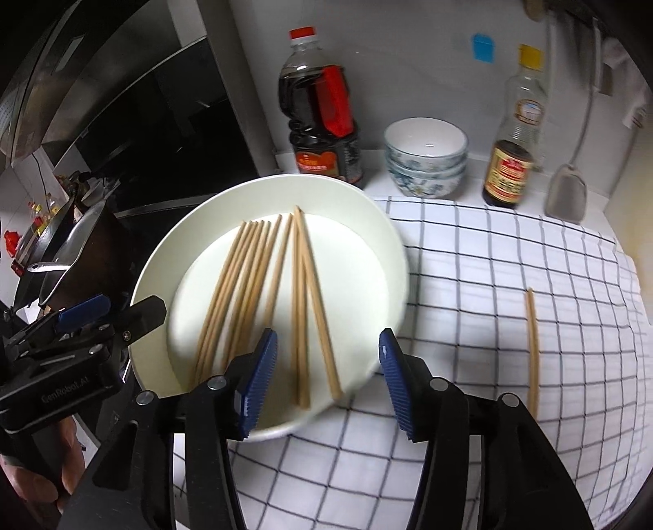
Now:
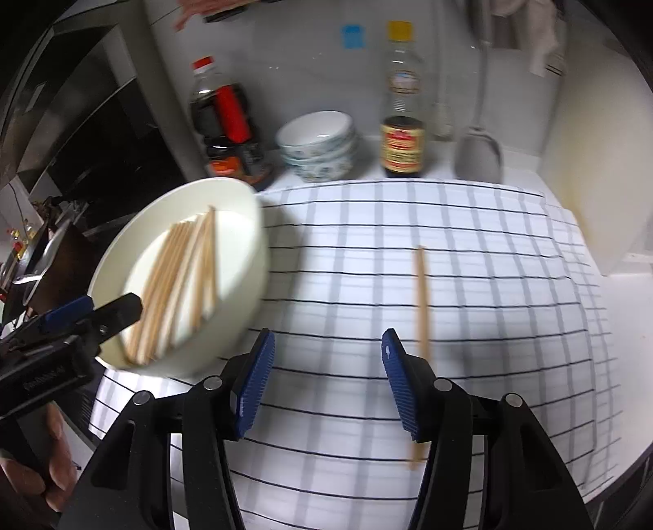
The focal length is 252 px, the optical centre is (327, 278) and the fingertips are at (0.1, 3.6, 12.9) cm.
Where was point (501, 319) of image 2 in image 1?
[584, 365]
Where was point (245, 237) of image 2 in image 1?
[339, 249]
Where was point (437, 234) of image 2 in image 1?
[540, 275]
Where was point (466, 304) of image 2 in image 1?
[561, 350]
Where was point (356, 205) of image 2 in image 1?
[466, 232]
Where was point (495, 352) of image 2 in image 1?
[578, 396]
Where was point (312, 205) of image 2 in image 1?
[421, 224]
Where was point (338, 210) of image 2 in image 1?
[448, 236]
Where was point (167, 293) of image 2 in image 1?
[237, 300]
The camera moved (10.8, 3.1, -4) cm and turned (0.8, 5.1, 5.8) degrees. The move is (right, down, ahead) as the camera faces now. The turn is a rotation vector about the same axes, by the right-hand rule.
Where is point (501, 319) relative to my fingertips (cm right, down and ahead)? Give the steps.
Same point in image 1: (584, 365)
Lens distortion: too large to triangulate
Estimated depth ≈ 22.7 cm
Right of the camera ≈ 19.2 cm
Down from the camera ≈ 4.6 cm
Offset = (right, down, depth) − fingertips = (19.2, 4.6, 22.7) − (0.1, 3.6, 12.9) = (19.1, 1.0, 9.8) cm
Between the fingers? no
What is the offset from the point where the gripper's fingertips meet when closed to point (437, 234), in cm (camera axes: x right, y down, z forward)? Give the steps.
Same point in image 1: (540, 275)
Lens distortion: too large to triangulate
Estimated depth ≈ 30.4 cm
Right of the camera ≈ 14.3 cm
Down from the camera ≈ -5.8 cm
Offset = (right, down, depth) − fingertips = (14.3, -5.8, 30.4) − (0.1, 3.6, 12.9) = (14.2, -9.4, 17.5) cm
Between the fingers? no
